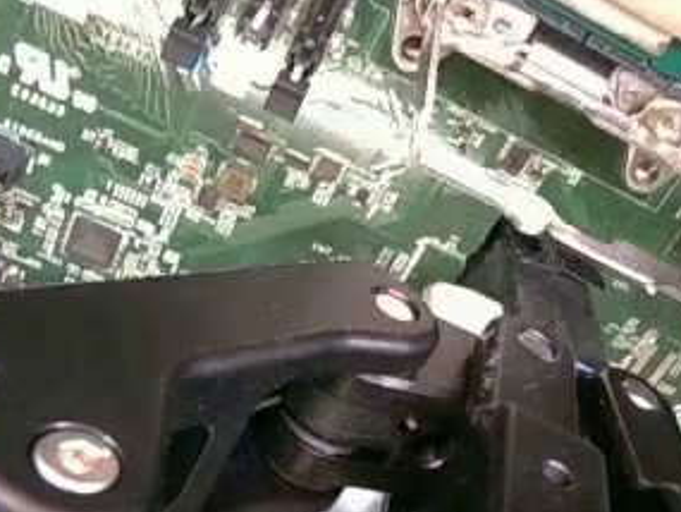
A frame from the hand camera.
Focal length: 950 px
### Camera-to-cpu cover at <593, 56> range? (in cm) No need to be exact. Format: JSON
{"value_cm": 19}

### In this picture, how far from the camera is the spot at pixel <565, 489>? (in cm) No need to be exact. Format: JSON
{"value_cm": 9}

### The spot at pixel <221, 144> vs the spot at pixel <211, 360>, which is nearer the lens? Format: JSON
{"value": "spot at pixel <211, 360>"}

### depth from camera for the spot at pixel <383, 173>
(in cm) No need to be exact. Format: JSON
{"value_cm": 21}

### The spot at pixel <665, 204> — depth? (in cm) No need to be exact. Format: JSON
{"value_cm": 20}

### need distance the cpu cover at <593, 56> to the spot at pixel <221, 144>
(in cm) No need to be exact. Format: JSON
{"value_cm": 8}

